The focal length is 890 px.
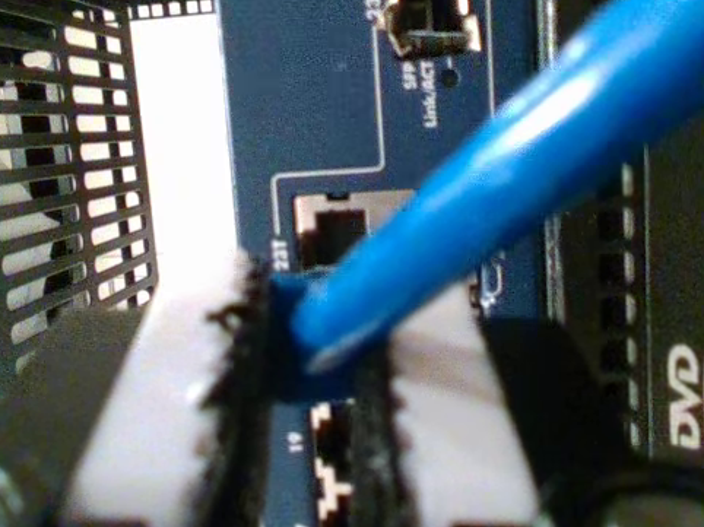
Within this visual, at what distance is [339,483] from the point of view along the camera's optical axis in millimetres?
140

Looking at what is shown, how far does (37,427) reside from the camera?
0.071 m

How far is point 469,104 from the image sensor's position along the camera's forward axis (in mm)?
129

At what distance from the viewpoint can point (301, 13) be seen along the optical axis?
0.417 feet

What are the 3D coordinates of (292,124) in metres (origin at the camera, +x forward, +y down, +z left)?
(0.131, -0.020, 0.009)

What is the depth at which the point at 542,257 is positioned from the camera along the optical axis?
0.130m

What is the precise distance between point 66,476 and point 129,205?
1.689 feet

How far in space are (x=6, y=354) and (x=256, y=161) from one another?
282 mm

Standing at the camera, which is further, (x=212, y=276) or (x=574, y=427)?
(x=212, y=276)

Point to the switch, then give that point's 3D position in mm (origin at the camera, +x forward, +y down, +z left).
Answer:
(300, 63), at (129, -29, 7)

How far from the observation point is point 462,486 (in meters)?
0.065

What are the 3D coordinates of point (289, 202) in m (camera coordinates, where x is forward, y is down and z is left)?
(0.133, -0.009, 0.009)

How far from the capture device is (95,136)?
1.644ft

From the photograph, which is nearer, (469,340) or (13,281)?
(469,340)

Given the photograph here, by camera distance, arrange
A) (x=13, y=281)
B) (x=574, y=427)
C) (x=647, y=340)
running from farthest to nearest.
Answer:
(x=13, y=281), (x=647, y=340), (x=574, y=427)

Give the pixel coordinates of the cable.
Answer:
(546, 151)

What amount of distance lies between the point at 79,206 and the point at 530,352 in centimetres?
41.1

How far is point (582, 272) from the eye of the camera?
0.122m

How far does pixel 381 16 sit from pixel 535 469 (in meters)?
0.079
